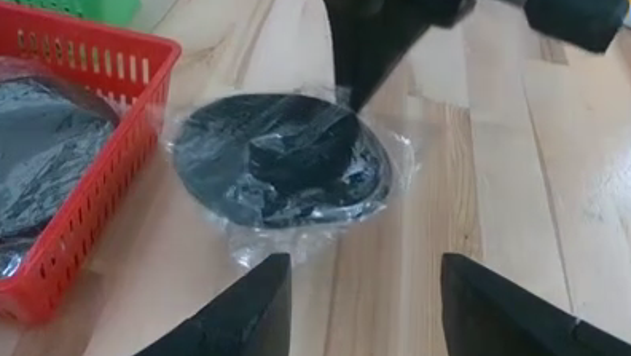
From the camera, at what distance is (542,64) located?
408 millimetres

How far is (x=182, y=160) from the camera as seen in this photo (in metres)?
0.221

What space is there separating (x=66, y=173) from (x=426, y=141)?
0.207 metres

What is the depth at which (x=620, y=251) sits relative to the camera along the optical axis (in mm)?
285

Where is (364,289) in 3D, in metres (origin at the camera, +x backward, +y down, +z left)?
(-0.250, 0.054, -0.024)

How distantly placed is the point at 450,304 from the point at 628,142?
324 mm

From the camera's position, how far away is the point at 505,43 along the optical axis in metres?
0.423

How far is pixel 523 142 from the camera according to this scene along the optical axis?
339 millimetres

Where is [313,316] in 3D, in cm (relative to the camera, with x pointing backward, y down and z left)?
(-23.7, 6.4, 0.1)

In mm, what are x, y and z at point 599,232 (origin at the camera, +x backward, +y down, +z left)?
(-294, 31, -165)

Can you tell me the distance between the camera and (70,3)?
11.77 inches

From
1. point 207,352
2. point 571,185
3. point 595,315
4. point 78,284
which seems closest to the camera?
point 207,352

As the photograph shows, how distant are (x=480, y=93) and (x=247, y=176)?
0.723 feet

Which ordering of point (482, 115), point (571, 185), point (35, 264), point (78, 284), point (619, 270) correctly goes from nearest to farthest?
point (35, 264) → point (78, 284) → point (619, 270) → point (571, 185) → point (482, 115)

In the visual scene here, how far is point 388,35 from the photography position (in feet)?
0.750

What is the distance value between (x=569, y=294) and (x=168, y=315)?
0.199m

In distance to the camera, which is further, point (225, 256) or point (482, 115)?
point (482, 115)

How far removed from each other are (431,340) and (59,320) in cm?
16.4

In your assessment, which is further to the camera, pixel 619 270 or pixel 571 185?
pixel 571 185

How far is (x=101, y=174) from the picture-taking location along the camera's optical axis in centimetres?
21.5

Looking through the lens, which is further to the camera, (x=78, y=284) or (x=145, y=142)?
(x=145, y=142)

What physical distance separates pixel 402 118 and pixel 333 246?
0.117 metres

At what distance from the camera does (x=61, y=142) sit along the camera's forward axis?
0.251 metres
